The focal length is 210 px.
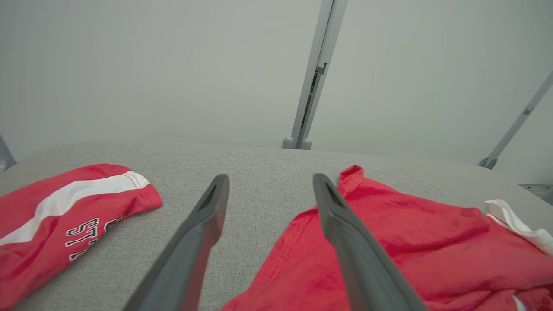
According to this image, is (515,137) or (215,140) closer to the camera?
(215,140)

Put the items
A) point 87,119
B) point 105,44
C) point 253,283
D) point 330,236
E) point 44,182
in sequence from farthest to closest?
1. point 87,119
2. point 105,44
3. point 44,182
4. point 253,283
5. point 330,236

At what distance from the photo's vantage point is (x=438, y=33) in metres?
0.654

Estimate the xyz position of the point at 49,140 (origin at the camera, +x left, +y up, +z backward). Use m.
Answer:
(0.736, 0.083, -0.649)

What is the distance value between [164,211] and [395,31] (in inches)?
30.73

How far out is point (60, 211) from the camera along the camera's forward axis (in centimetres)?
20.4

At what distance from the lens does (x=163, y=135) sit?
0.707 meters

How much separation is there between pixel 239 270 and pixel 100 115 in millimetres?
719

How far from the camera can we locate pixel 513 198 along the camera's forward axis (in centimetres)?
42.5

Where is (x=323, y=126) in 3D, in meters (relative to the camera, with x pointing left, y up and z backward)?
(-0.170, 0.146, -0.785)

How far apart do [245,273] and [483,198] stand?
478 millimetres

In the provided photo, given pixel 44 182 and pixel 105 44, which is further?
pixel 105 44

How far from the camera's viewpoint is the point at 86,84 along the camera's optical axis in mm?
582

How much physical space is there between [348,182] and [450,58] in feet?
2.487

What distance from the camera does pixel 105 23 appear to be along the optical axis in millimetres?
512

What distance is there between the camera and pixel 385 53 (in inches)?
26.25

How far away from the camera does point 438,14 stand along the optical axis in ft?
2.033

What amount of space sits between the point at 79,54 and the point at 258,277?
73.7 centimetres

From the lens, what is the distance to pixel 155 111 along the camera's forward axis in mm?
657

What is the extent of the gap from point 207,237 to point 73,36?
0.758 meters

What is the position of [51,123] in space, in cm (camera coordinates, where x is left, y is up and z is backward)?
(70.0, 13.2, -62.1)

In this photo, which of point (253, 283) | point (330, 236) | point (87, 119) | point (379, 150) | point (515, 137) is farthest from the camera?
point (515, 137)

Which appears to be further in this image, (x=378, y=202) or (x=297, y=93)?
(x=297, y=93)
